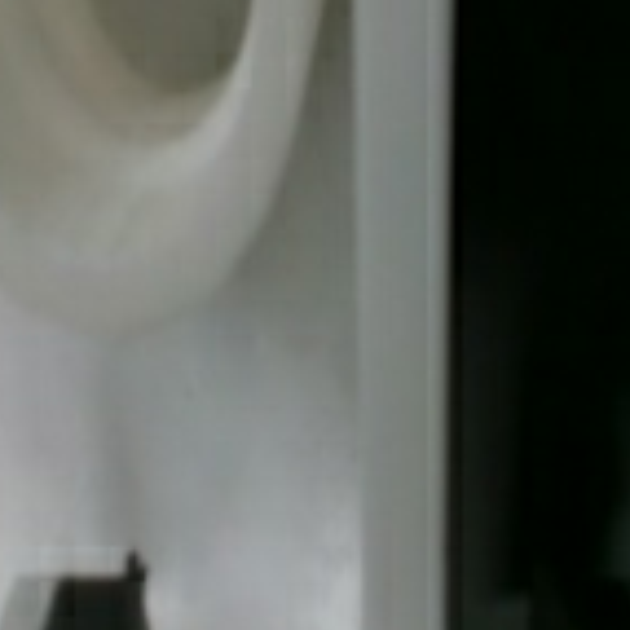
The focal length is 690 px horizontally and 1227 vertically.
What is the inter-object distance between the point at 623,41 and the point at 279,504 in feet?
0.160

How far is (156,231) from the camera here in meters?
0.058

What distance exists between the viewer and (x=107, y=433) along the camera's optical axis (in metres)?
0.088

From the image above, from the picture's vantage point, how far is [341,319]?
0.082 metres

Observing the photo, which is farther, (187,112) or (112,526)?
(112,526)

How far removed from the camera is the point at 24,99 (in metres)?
0.061

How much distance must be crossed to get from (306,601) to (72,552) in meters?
0.031

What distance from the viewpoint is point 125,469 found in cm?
8.9

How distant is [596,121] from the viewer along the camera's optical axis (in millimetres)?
72

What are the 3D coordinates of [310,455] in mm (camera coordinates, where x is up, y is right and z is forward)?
(-10, -1, 86)

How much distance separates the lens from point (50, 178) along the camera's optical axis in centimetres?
6.0

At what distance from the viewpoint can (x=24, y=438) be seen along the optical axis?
89 millimetres

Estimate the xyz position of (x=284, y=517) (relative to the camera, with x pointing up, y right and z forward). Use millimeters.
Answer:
(-14, -4, 88)

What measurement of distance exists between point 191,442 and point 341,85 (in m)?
0.032

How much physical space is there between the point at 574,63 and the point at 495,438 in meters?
0.025

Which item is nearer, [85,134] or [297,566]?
[85,134]

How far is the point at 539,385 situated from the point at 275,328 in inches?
1.19

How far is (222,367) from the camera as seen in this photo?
84 millimetres

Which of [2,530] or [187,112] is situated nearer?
[187,112]

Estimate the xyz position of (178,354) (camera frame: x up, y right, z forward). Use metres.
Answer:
(-0.003, -0.017, 0.084)

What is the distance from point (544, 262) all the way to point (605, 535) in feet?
0.067
